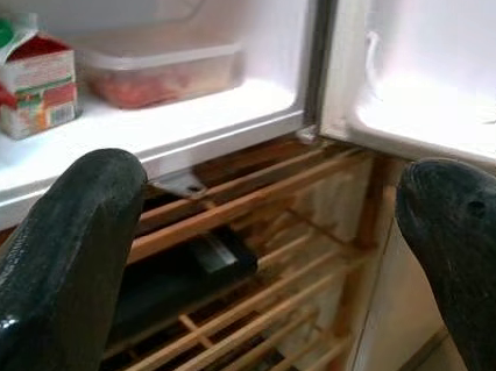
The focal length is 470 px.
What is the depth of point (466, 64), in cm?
46.2
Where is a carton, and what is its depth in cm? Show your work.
Pixel: (22, 78)
Opposite edges: (11, 17), (35, 134)
Span in the image = sqrt((35 - 11)**2 + (134 - 17)**2) = 119 px
Real span ~ 10.9 cm
Distance from the camera = focal length * real span / span in the image = 470 * 10.9 / 119 = 43.1 cm
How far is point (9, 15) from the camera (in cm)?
43.1
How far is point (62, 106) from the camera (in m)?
0.457
